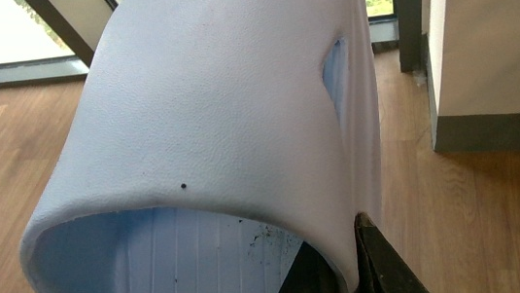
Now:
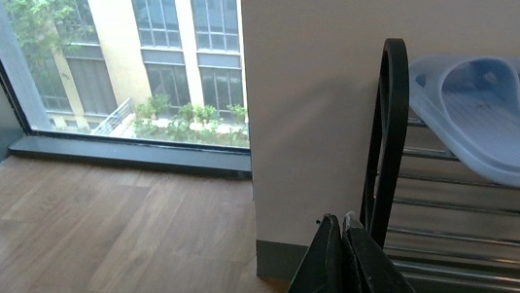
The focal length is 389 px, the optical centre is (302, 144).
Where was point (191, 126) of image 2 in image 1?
hidden
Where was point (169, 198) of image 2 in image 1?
hidden
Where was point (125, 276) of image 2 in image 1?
hidden
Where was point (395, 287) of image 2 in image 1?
on the gripper
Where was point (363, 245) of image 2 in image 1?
on the gripper
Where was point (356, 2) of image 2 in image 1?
out of view
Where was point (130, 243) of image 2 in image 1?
hidden
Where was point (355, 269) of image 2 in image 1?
on the gripper
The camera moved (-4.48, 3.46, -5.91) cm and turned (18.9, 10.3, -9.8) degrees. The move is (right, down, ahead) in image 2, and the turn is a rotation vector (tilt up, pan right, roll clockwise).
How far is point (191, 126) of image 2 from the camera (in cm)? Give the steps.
In image 1: hidden, so can't triangulate
Depth ≈ 114.7 cm
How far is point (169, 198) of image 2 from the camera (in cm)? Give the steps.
In image 1: hidden, so can't triangulate
Depth ≈ 102.3 cm
